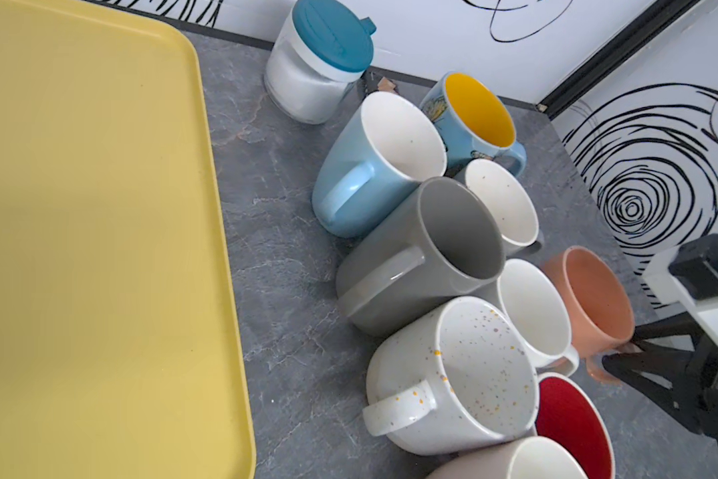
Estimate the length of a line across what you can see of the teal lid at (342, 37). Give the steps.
Physical size ≈ 8.4 cm
Opposite edges: (293, 10), (373, 55)
Size in the image = √((373 − 293)² + (55 − 10)²) = 92 px
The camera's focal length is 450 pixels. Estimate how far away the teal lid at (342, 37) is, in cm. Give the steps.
Distance = focal length × physical size / size in the image = 450 × 8.4 / 92 = 41.1 cm
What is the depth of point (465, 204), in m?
0.34
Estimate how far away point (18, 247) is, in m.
0.28
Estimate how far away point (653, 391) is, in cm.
37.9
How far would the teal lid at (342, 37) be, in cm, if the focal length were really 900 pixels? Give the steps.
Distance = focal length × physical size / size in the image = 900 × 8.4 / 92 = 82.2 cm
